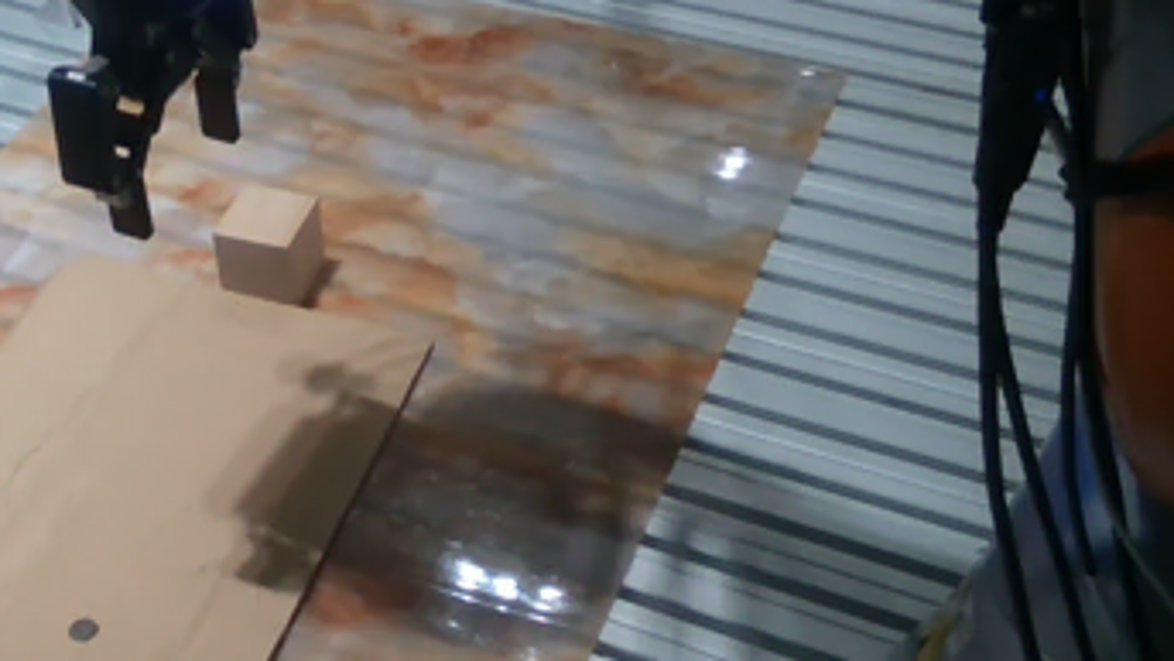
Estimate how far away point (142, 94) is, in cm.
76.1
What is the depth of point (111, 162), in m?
0.748
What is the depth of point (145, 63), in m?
0.752
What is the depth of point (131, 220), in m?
0.792
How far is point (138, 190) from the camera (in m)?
0.781
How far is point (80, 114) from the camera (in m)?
0.732
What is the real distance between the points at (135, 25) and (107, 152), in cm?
5.9
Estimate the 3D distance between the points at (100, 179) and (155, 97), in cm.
4.9
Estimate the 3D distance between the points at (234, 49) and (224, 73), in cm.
1.6
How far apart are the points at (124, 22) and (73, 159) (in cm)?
7.0
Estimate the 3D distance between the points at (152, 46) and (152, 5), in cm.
3.5
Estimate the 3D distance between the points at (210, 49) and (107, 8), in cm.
7.9
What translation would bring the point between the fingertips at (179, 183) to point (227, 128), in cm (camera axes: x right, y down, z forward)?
2.4, -3.3, 1.8
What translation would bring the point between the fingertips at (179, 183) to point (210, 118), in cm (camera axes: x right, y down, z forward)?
1.4, -3.9, 1.8
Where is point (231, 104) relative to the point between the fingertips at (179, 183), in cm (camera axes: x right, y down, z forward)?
2.7, -4.3, 0.4
